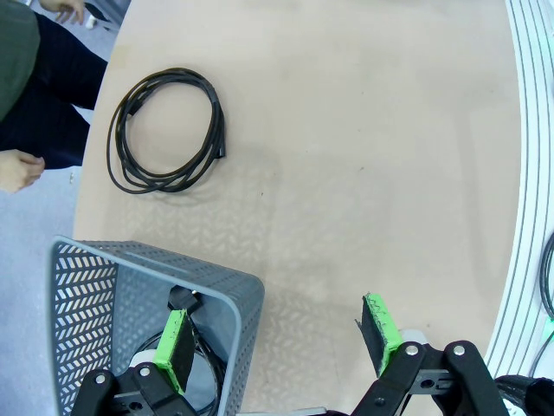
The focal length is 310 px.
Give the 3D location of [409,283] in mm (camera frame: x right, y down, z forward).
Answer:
(150, 82, 327)

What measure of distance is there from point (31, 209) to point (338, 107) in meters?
1.882

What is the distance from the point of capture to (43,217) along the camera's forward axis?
1.425 meters

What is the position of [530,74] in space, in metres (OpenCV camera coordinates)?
(0.351, -0.190, 0.298)

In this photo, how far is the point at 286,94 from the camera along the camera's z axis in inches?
13.93

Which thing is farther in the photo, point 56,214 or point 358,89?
point 56,214

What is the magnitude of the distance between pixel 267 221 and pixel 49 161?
65.3 centimetres

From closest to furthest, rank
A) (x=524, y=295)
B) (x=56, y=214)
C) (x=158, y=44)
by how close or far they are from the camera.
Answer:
(x=524, y=295) < (x=158, y=44) < (x=56, y=214)

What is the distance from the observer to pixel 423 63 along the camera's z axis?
0.326 m

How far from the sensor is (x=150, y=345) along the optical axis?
37.5 centimetres

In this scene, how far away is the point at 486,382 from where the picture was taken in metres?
0.069

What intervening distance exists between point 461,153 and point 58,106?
32.30 inches

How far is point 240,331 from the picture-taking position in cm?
23.3

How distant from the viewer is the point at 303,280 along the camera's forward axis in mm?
348

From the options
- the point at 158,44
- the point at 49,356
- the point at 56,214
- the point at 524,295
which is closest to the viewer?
the point at 49,356

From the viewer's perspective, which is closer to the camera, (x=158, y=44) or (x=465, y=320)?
(x=465, y=320)

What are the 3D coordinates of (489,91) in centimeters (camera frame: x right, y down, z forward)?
(26.9, -15.2, 31.0)

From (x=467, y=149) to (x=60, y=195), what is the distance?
1761 mm

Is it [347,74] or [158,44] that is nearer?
[347,74]

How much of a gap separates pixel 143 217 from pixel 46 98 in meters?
0.475

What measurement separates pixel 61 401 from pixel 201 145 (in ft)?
1.262

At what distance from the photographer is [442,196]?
1.056ft

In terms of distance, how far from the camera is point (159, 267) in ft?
0.865
